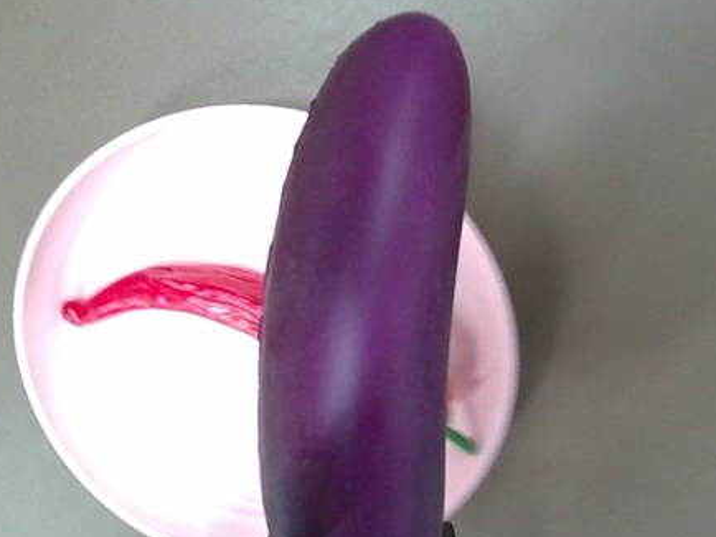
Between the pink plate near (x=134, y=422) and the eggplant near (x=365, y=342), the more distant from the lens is the pink plate.
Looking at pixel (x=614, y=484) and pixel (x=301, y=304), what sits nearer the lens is pixel (x=301, y=304).
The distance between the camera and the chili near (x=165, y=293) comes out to 263 mm.
